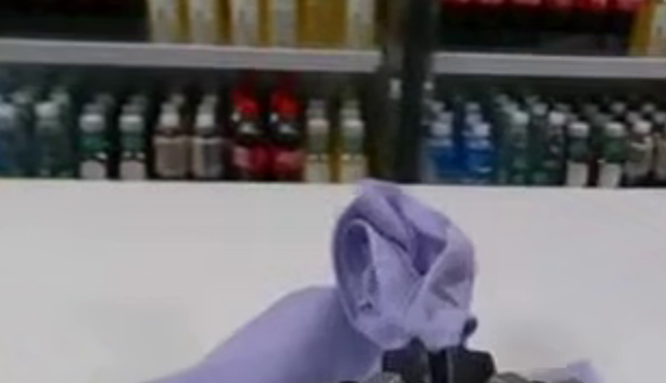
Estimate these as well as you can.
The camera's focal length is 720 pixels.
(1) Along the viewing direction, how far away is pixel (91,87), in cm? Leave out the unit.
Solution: 154.2
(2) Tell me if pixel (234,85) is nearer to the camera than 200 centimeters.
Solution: Yes
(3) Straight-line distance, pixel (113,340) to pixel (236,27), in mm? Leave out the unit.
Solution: 1003
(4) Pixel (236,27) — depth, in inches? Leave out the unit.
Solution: 53.1
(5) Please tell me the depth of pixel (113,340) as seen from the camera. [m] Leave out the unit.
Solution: 0.426
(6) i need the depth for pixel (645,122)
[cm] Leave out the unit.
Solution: 147.8
